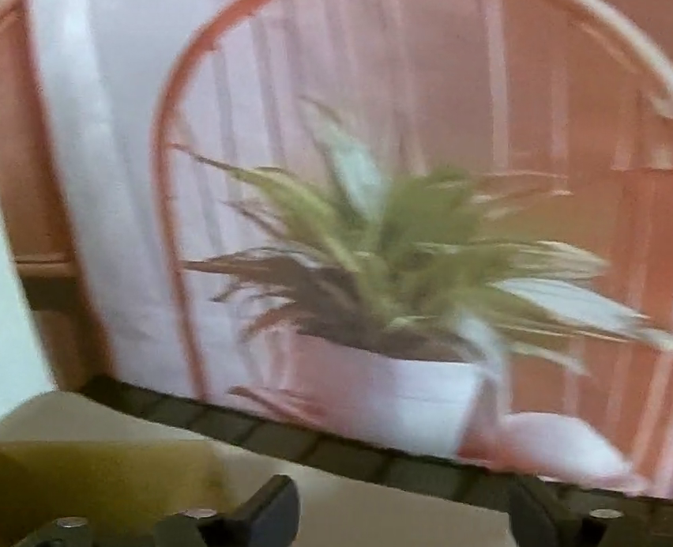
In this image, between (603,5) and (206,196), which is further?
(206,196)

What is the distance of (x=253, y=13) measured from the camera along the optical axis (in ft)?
1.133

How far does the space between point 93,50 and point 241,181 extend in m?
0.192

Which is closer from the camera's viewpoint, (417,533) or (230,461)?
(417,533)

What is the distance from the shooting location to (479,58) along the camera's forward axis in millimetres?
281

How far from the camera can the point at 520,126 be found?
283mm

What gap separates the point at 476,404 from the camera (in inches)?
14.09

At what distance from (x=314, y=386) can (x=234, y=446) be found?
0.257 feet

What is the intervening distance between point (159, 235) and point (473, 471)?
1.013 ft

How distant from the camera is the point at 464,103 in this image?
0.970ft

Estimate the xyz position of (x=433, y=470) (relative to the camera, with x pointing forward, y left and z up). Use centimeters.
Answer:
(37.2, -6.3, -13.0)

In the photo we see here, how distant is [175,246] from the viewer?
46.9cm

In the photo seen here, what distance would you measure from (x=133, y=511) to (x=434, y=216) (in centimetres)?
22.6

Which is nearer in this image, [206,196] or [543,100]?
[543,100]

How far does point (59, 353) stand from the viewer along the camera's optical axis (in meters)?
0.642

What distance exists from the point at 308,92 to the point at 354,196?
0.070 meters

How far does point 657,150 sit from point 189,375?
433 millimetres

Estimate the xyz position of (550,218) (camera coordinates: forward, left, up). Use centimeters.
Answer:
(29.1, -10.9, 3.0)

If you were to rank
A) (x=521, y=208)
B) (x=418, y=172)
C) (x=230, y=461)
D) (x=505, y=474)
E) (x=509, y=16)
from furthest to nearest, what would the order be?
(x=230, y=461) → (x=505, y=474) → (x=418, y=172) → (x=521, y=208) → (x=509, y=16)

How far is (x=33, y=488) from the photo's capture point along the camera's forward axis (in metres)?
0.276

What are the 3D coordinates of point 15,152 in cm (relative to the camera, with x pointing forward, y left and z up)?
(56.1, 34.6, 13.7)

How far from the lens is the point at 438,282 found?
345 millimetres

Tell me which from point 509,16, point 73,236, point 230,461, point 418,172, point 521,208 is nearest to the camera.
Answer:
point 509,16
